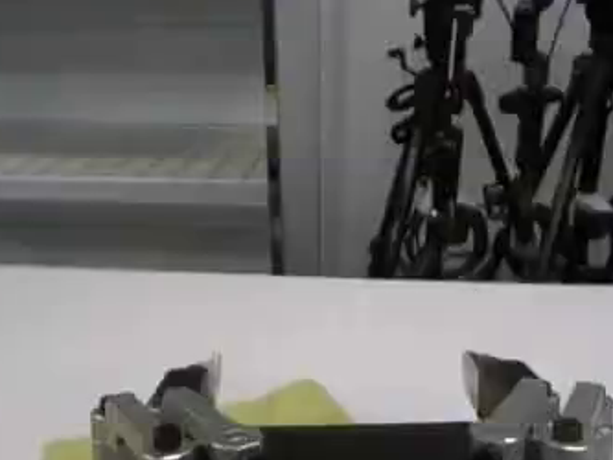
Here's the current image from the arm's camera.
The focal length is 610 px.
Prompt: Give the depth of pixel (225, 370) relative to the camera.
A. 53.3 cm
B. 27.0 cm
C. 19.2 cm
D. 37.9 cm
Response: D

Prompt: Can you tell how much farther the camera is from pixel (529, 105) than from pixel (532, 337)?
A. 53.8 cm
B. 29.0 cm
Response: A

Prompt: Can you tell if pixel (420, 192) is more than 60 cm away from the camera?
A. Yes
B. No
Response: A

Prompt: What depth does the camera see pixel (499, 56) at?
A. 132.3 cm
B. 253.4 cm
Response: A

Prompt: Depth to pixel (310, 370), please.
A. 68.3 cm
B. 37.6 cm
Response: B

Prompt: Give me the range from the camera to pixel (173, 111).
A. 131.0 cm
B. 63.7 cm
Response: A

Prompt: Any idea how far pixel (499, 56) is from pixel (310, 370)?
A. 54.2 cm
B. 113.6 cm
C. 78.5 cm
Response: B

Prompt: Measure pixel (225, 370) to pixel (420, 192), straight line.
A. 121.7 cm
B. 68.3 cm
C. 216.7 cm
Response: B

